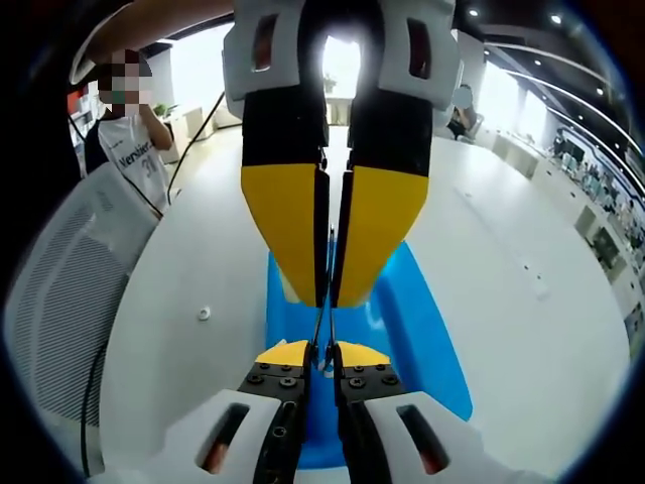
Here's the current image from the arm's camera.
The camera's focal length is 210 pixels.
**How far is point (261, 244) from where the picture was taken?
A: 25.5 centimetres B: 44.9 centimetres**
A

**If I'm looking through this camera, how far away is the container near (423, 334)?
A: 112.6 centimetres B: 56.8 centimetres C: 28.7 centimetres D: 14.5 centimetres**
D

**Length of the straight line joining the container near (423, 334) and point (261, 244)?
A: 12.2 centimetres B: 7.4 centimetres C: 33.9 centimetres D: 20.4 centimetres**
D

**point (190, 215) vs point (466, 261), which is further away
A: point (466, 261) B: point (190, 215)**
B

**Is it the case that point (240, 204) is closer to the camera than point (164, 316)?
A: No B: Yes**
A

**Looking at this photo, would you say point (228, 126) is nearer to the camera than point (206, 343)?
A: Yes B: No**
B

